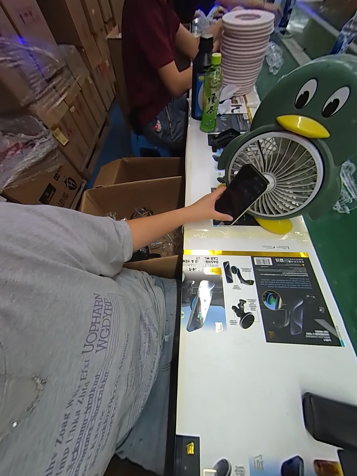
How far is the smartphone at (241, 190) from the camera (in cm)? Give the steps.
Edges: (258, 170), (219, 212)
Real size across the line of sight ≈ 14.3 cm
Size in pixels = √((258 - 219)² + (212 - 170)²) = 57 px
Focal length ≈ 150 px
Distance from the camera = focal length · real size / size in pixels = 150 · 14.3 / 57 = 37.6 cm
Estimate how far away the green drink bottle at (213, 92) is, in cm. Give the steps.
Edges: (217, 52), (205, 132)
Real size across the line of sight ≈ 29.1 cm
Size in pixels = √((217 - 205)² + (132 - 52)²) = 81 px
Distance from the camera = focal length · real size / size in pixels = 150 · 29.1 / 81 = 53.9 cm
